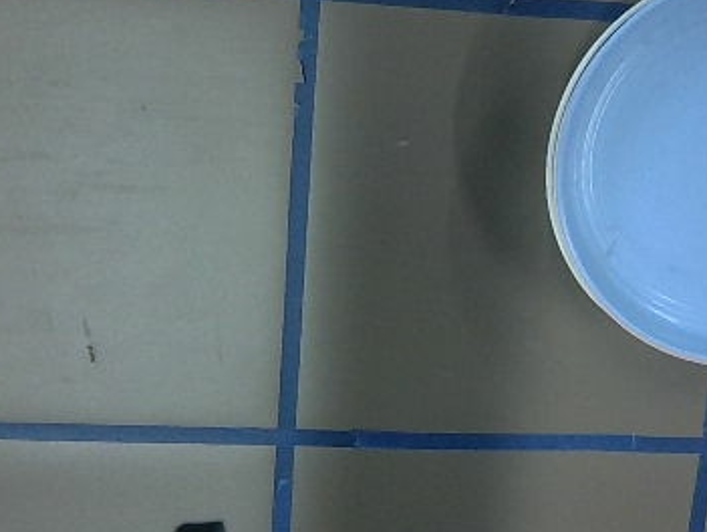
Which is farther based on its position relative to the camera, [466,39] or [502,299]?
[502,299]

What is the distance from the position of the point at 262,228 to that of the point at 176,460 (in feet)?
0.458

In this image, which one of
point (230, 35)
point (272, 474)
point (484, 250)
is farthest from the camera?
point (272, 474)

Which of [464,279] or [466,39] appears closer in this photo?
[466,39]

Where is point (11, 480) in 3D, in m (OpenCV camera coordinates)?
(-0.184, 0.115, 0.532)

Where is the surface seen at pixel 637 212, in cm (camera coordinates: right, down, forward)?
(15.2, -2.8, 48.8)

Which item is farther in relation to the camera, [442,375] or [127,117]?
[442,375]

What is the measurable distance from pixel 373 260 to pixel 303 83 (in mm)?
101

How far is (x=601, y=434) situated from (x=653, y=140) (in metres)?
0.173

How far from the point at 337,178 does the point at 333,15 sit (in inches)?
3.31

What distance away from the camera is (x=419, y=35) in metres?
0.470

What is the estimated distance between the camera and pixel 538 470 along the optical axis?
53.8 centimetres

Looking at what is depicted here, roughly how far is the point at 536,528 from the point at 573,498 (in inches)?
1.09

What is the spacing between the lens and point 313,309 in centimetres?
50.9

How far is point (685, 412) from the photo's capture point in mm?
530

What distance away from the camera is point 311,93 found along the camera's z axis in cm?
47.7

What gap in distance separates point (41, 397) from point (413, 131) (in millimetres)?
244

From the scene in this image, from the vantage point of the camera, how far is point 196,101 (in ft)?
1.568

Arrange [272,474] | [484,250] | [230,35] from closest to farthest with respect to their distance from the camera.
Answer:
[230,35], [484,250], [272,474]

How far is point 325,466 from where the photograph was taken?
0.535 meters

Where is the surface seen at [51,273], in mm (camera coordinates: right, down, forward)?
(-156, 3, 501)

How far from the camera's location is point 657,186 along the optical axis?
0.485 m

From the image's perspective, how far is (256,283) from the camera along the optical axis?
1.656 feet
